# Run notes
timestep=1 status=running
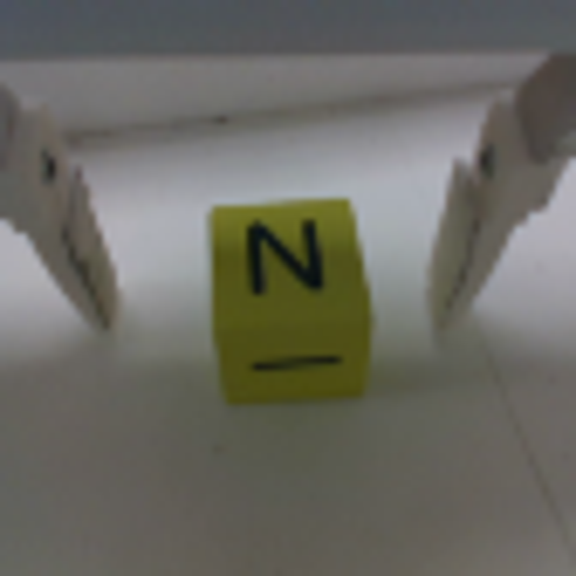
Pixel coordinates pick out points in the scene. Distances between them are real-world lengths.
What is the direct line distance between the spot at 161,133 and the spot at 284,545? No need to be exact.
A string stretched from the spot at 161,133 to the spot at 284,545 would measure 14 cm.
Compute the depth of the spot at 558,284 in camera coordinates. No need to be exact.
The camera depth at the spot at 558,284 is 20 cm.
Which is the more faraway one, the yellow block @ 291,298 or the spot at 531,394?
Of the two, the yellow block @ 291,298 and the spot at 531,394, the farther is the spot at 531,394.
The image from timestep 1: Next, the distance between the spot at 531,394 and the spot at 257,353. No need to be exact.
Between the spot at 531,394 and the spot at 257,353, the distance is 7 cm.
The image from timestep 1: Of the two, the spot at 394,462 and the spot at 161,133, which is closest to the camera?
The spot at 394,462 and the spot at 161,133 differ in depth, and the closer of them is the spot at 394,462.
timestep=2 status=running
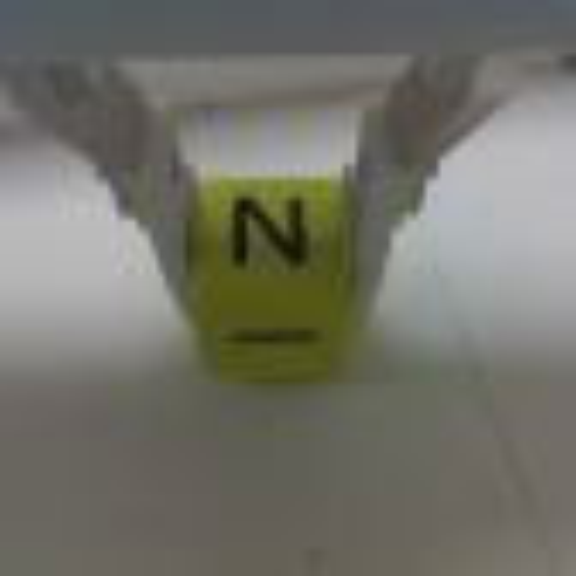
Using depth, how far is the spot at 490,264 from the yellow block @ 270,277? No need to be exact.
Taking depth into account, the spot at 490,264 and the yellow block @ 270,277 are 7 cm apart.
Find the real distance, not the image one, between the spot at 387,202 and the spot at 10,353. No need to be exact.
The real-world distance between the spot at 387,202 and the spot at 10,353 is approximately 11 cm.
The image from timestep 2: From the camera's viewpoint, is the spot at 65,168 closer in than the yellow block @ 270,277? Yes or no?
no
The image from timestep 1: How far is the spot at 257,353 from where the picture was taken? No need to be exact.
The spot at 257,353 sits 15 cm from the camera.
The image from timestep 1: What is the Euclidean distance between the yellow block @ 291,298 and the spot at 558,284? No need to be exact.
distance from the yellow block @ 291,298 to the spot at 558,284 is roughly 9 cm
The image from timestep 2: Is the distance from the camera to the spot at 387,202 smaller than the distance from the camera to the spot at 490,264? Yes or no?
yes
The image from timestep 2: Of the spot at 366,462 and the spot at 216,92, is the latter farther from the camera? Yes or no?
yes
